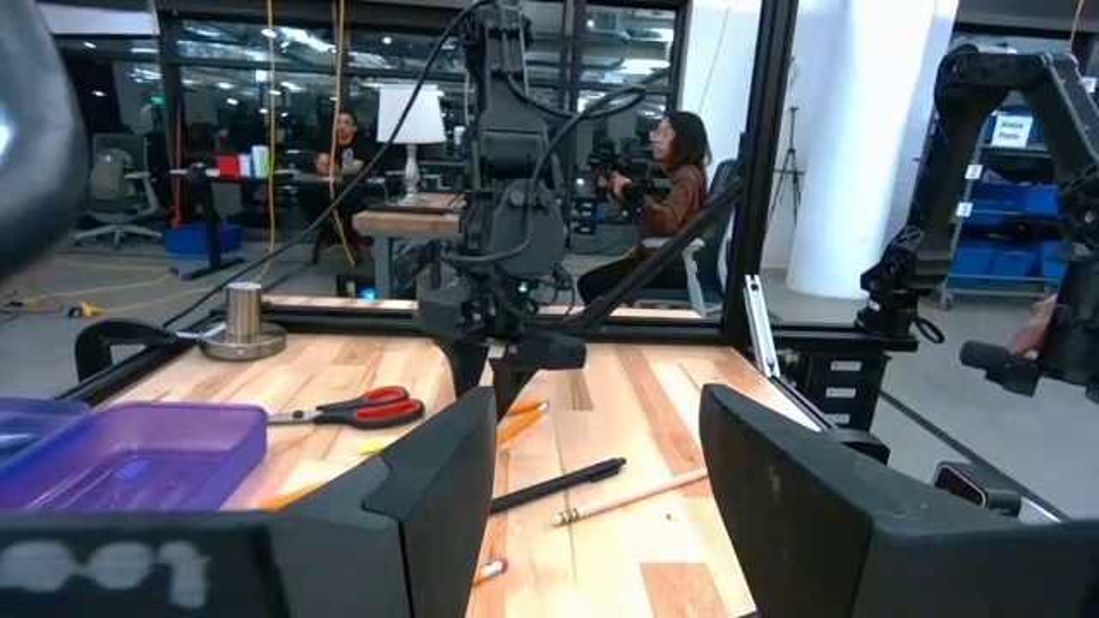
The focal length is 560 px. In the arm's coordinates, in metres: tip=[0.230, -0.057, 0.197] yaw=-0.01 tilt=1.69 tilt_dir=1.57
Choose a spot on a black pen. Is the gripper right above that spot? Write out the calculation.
Black pen: pixel (605, 469)
Going straight down, the gripper lands: below the picture
Gap right in the picture ≈ 0.047 m
Gap up in the picture ≈ 0.326 m
Picture right, in the arm's axes = (cos(yaw), sin(yaw)) = (cos(-0.01), sin(-0.01)) = (1.000, -0.010)
Picture up, in the arm's axes = (-sin(yaw), cos(yaw)) = (0.010, 1.000)
Move = gap right * picture right + gap up * picture up = 0.047 * (1.000, -0.010) + 0.326 * (0.010, 1.000) = (0.050, 0.326) m
Target = tip + move = (0.230, -0.057) + (0.050, 0.326) = (0.280, 0.269) m
Length of the move = sqrt(0.050^2 + 0.326^2) = 0.330 m
Lined up (within 0.02 m)? 0.330 >= 0.02, so no
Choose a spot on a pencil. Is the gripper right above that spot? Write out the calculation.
Pencil: pixel (570, 515)
Going straight down, the gripper lands: below the picture
Gap right in the picture ≈ 0.017 m
Gap up in the picture ≈ 0.267 m
Picture right, in the arm's axes = (cos(yaw), sin(yaw)) = (cos(-0.01), sin(-0.01)) = (1.000, -0.010)
Picture up, in the arm's axes = (-sin(yaw), cos(yaw)) = (0.010, 1.000)
Move = gap right * picture right + gap up * picture up = 0.017 * (1.000, -0.010) + 0.267 * (0.010, 1.000) = (0.020, 0.267) m
Target = tip + move = (0.230, -0.057) + (0.020, 0.267) = (0.250, 0.210) m
Length of the move = sqrt(0.020^2 + 0.267^2) = 0.268 m
Lined up (within 0.02 m)? 0.268 >= 0.02, so no
